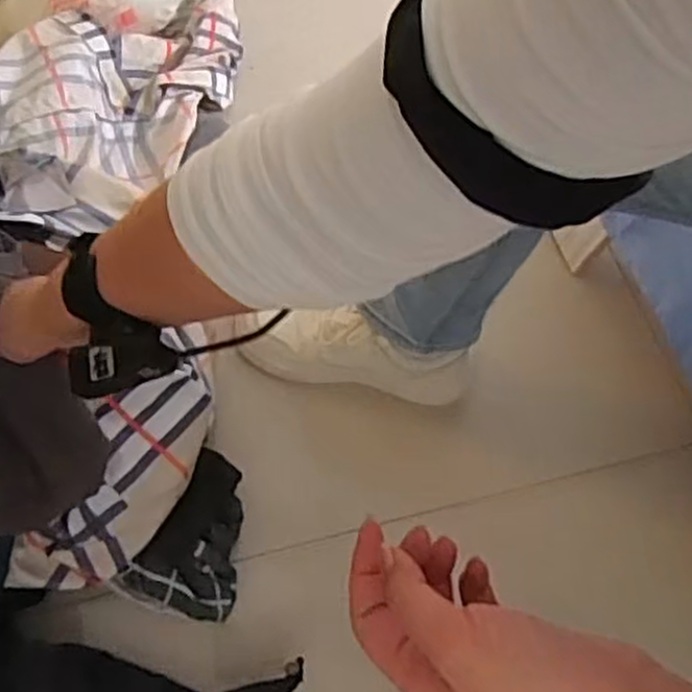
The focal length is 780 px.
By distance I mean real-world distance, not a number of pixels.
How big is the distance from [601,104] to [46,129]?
0.74m

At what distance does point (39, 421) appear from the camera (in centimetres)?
66.9

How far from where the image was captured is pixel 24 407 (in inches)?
26.28

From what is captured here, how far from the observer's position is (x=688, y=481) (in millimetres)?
956

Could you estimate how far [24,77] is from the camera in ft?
2.87

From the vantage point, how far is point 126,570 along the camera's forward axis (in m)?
0.77

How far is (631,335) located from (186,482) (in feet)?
1.78

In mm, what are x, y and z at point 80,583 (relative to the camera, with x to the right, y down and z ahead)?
(-251, 216, 744)

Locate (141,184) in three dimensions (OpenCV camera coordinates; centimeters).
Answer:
(-24.2, -19.2, 87.9)

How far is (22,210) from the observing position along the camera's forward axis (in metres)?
0.78

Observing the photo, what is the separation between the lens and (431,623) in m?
0.35

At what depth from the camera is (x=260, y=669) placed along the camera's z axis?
0.84m

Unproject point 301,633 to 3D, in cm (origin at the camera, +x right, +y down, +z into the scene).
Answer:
(-5.3, 28.8, 85.9)

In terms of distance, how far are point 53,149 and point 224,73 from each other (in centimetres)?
29.5

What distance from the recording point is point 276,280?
39.8 cm

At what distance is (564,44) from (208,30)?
87.3 centimetres
